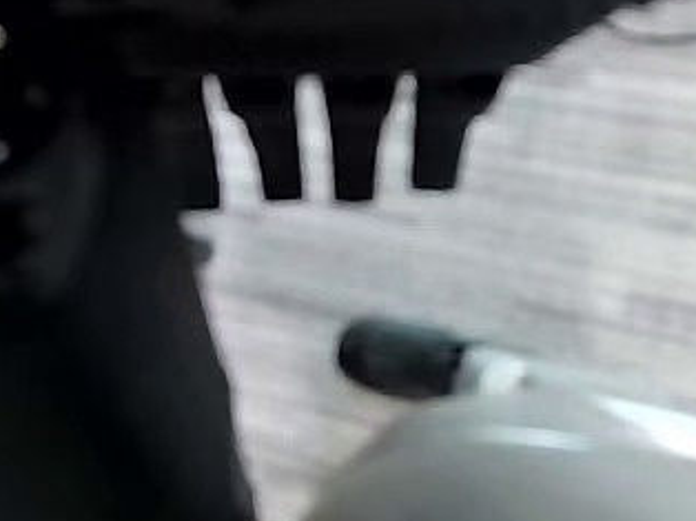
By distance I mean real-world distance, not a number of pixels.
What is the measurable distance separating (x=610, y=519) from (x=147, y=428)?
0.279ft

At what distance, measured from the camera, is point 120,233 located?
72 mm

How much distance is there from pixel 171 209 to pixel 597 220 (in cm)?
52.9

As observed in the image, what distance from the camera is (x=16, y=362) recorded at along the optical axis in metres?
0.070

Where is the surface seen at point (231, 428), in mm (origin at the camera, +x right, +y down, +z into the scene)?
(-18, 25, 105)

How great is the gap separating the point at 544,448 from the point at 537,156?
1.506ft

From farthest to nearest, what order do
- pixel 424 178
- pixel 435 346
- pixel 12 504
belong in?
pixel 435 346, pixel 424 178, pixel 12 504

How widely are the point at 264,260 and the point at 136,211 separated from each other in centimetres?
54.1

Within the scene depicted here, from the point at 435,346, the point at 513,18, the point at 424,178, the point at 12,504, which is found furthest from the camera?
the point at 435,346

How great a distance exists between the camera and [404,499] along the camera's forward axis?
0.136 metres

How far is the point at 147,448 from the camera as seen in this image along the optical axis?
0.086m

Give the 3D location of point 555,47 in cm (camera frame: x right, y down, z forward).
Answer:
(2.1, -2.2, 6.6)

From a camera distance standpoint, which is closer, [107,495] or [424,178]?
[107,495]

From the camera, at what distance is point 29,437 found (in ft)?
0.251

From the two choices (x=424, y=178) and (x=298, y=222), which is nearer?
(x=424, y=178)

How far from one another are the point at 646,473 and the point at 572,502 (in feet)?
0.061

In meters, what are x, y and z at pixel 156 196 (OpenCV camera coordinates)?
(-0.022, -0.008, 0.077)

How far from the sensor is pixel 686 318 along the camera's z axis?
1.768 ft

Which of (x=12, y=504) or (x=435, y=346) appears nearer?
(x=12, y=504)

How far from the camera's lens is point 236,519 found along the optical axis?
0.109m

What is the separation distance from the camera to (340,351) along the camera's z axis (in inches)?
22.81

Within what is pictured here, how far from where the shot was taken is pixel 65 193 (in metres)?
0.066

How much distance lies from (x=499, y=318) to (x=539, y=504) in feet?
1.463
